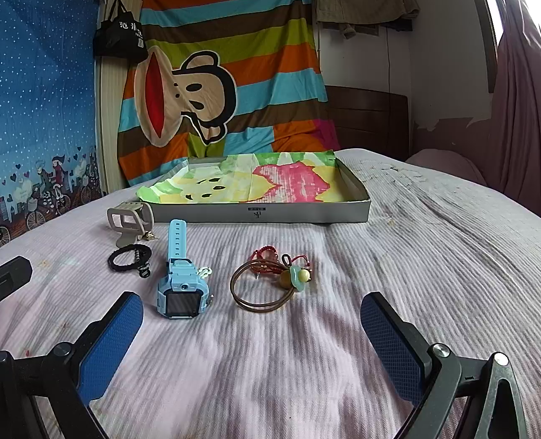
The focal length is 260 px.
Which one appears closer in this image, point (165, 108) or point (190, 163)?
point (190, 163)

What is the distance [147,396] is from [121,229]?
0.753ft

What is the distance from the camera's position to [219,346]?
0.578 ft

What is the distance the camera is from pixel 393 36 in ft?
4.653

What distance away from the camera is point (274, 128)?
1446 millimetres

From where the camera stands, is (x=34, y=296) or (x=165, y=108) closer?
(x=34, y=296)

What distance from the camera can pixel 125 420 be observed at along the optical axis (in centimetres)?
10.2

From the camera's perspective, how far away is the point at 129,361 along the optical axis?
146 mm

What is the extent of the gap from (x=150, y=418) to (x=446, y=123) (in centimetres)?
168.5

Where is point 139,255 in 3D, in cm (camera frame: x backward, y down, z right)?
(-26.9, 4.2, -15.1)

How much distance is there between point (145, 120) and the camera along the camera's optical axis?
4.319ft

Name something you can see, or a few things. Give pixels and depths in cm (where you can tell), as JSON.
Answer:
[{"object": "shallow grey box", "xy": [259, 214], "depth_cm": 35.3}, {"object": "light blue watch", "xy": [181, 278], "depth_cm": 19.1}, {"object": "pink striped bedspread", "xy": [415, 273], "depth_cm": 21.8}, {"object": "green charm", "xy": [295, 278], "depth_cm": 22.4}, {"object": "black braided bracelet", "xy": [128, 260]}]

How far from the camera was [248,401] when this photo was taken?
13.0cm

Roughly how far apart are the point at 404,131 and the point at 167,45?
175.1 centimetres

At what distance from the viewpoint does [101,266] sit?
0.236 m

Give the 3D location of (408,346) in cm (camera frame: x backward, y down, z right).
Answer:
(-6.8, 4.1, 4.6)

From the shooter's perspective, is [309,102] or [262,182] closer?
[262,182]

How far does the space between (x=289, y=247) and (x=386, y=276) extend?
112mm
